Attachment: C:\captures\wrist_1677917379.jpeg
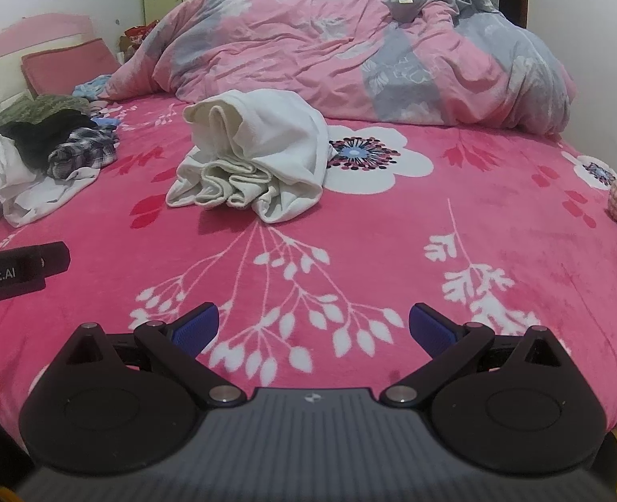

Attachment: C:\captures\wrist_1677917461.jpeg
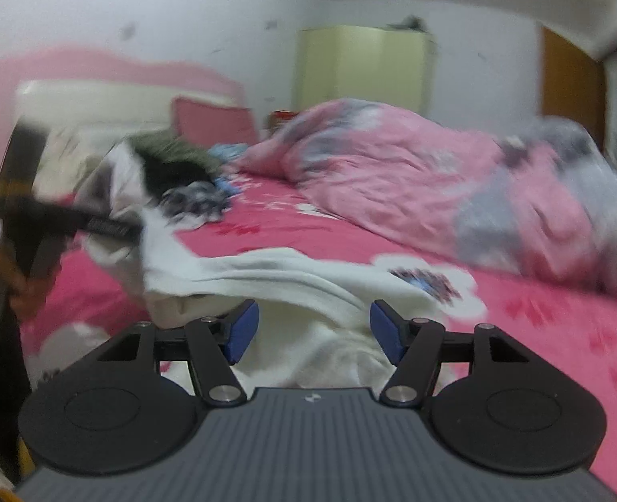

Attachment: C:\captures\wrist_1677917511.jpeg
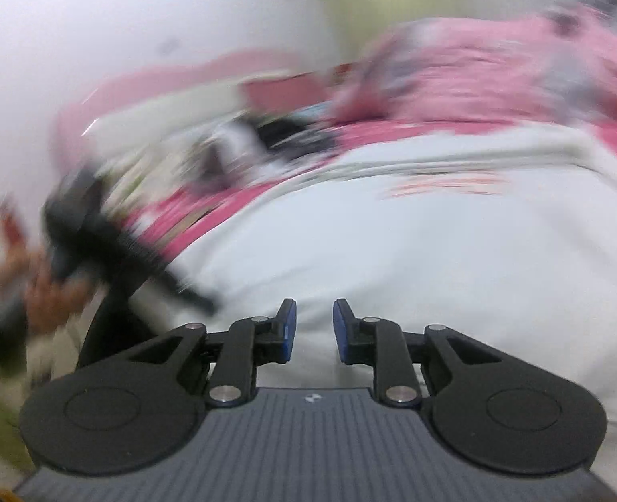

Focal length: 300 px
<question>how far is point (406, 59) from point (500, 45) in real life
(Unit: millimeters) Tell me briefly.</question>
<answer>Roughly 352mm in a straight line.</answer>
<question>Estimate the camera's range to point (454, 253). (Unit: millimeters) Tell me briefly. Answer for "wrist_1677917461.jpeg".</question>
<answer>The camera is 536mm from point (454, 253).</answer>
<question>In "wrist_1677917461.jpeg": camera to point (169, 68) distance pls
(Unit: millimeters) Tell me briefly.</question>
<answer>Roughly 1119mm.</answer>
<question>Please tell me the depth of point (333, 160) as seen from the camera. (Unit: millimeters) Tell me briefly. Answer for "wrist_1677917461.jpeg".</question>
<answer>Looks like 911mm.</answer>
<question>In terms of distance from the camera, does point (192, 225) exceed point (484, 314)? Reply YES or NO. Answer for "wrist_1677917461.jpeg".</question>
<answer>YES</answer>
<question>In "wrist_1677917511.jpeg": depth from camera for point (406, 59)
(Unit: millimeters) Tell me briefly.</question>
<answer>Depth: 869mm.</answer>
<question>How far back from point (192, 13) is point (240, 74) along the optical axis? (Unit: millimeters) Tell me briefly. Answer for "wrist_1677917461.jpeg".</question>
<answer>494mm more distance.</answer>
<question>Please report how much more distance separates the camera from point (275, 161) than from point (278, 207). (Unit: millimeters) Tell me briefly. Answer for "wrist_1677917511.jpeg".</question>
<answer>I'd say 283mm.</answer>
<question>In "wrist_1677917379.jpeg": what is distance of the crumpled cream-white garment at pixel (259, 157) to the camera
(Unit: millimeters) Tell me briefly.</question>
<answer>Its depth is about 301mm.</answer>
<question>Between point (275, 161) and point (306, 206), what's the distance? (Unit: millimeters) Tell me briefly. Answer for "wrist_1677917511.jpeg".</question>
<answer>Straight line: 361mm.</answer>
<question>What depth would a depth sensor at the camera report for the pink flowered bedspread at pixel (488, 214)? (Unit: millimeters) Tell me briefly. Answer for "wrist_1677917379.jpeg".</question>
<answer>That's 307mm.</answer>
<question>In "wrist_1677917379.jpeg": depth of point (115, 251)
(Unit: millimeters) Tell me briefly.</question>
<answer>It's about 274mm away.</answer>
